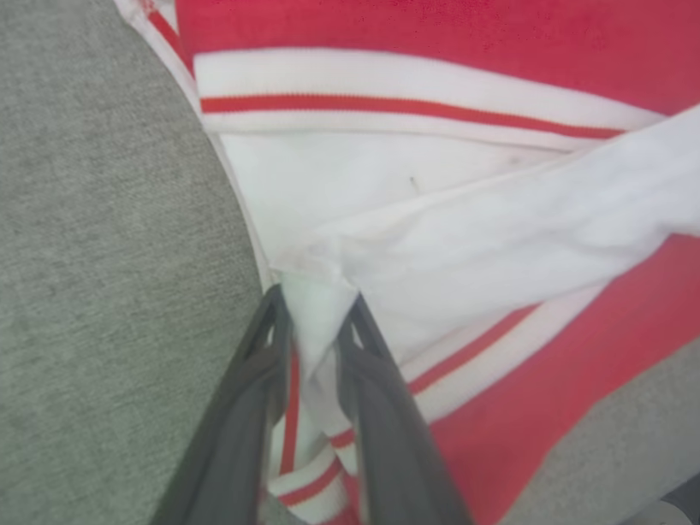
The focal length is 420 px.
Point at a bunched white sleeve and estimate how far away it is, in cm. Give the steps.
Pixel: (512, 218)
Opposite edges: (503, 174), (542, 301)
Size in pixels = √((542 − 503)² + (301 − 174)²) = 133 px
True size ≈ 3.9 cm
Distance from the camera = focal length × true size / size in pixels = 420 × 3.9 / 133 = 12.3 cm
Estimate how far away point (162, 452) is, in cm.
11.0
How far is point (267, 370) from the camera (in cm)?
7.5
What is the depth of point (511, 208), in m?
0.114
